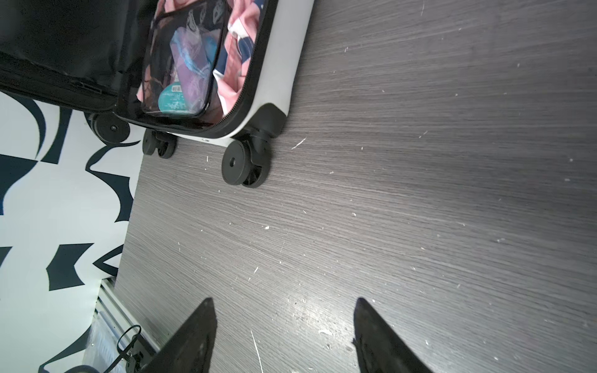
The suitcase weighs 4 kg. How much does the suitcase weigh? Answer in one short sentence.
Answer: The suitcase weighs 4 kg.
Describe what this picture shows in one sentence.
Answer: An open suitcase with pink fabric and a see-through pouch inside rests on a grey wood-look surface, with a black and white patterned area to the left and two dark gripper fingers at the bottom.
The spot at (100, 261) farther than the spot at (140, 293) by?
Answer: 8.6 cm
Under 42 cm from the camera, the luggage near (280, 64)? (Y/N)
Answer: Y
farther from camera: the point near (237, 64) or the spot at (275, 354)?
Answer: the spot at (275, 354)
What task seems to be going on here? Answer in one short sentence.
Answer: The gripper seems to be being used to pack or unpack a suitcase.
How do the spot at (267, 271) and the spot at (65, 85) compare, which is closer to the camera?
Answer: the spot at (267, 271)
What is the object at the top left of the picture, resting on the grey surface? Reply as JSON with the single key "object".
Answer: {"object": "open suitcase"}
